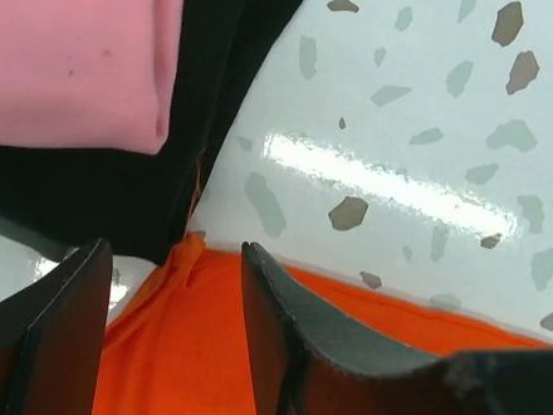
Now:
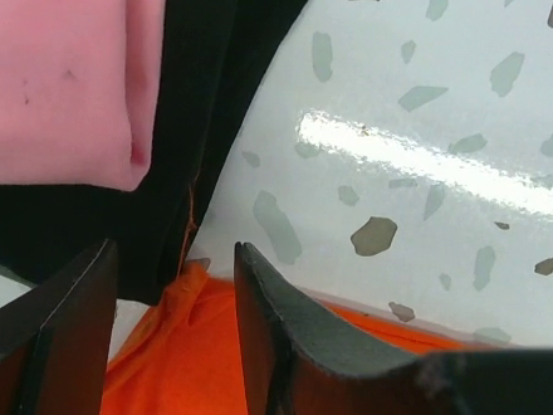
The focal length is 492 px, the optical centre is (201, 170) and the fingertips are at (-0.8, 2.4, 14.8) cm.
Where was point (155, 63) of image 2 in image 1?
[174, 49]
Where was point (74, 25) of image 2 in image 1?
[111, 13]
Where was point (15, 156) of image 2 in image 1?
[55, 121]
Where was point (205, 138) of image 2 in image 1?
[210, 120]
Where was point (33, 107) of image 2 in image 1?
[75, 79]
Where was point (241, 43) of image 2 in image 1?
[242, 41]
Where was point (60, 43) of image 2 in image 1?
[99, 26]
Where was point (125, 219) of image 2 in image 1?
[138, 189]
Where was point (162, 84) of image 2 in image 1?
[179, 69]
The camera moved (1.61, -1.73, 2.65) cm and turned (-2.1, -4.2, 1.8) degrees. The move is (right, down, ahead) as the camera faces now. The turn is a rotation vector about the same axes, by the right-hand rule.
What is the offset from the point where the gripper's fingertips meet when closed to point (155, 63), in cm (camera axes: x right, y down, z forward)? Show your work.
Match in image 1: (174, 49)
Lens distortion: small
Corrected for the turn = (174, 49) rotated by (2.1, 4.2, -1.8) degrees = (206, 30)
Parallax in x = 206 − 155 = 51 px
Pixels from centre = 206 − 201 = 5 px
Depth = (focal length × move right − pixels from centre × move ahead) / parallax = (492 × 1.61 − 5 × 2.65) / 51 = (792.12 − 13.25) / 51 = 778.87 / 51 = 15.3 cm
Right of the camera = (x − centre x) × depth / focal length = (155 − 201) × 15.3 / 492 = -1.4 cm
Down from the camera = (y − centre y) × depth / focal length = (63 − 170) × 15.3 / 492 = -3.3 cm
From the fingertips = (right, down, depth) − fingertips = (-1.4, -3.3, 15.3) − (-0.8, 2.4, 14.8) = (-0.6, -5.7, 0.5) cm
Between the fingers? no
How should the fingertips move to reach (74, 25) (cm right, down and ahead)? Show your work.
Match in image 1: (111, 13)
Lens distortion: small
Corrected for the turn = (111, 13) rotated by (2.1, 4.2, -1.8) degrees = (142, -3)
Parallax in x = 142 − 74 = 68 px
Pixels from centre = 142 − 201 = -59 px
Depth = (focal length × move right − pixels from centre × move ahead) / parallax = (492 × 1.61 − (-59) × 2.65) / 68 = (792.12 − (-156.35)) / 68 = 948.47 / 68 = 13.9 cm
Right of the camera = (x − centre x) × depth / focal length = (74 − 201) × 13.9 / 492 = -3.6 cm
Down from the camera = (y − centre y) × depth / focal length = (25 − 170) × 13.9 / 492 = -4.1 cm
From the fingertips = (right, down, depth) − fingertips = (-3.6, -4.1, 13.9) − (-0.8, 2.4, 14.8) = (-2.8, -6.5, -0.9) cm
Between the fingers? no
